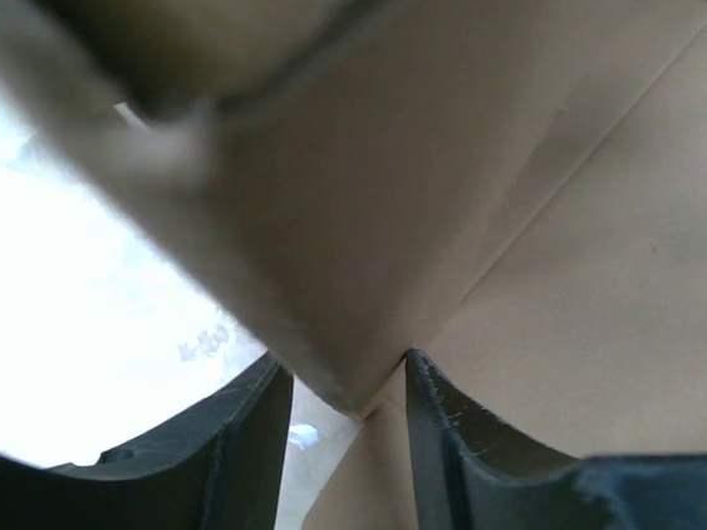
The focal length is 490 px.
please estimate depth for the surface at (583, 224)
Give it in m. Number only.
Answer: 0.202
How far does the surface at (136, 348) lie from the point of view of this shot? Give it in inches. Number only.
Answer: 7.7
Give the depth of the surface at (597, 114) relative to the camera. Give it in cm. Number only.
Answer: 22.2
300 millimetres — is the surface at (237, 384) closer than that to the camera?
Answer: yes
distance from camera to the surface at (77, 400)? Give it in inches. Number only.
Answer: 7.5
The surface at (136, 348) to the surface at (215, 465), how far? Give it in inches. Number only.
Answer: 5.3
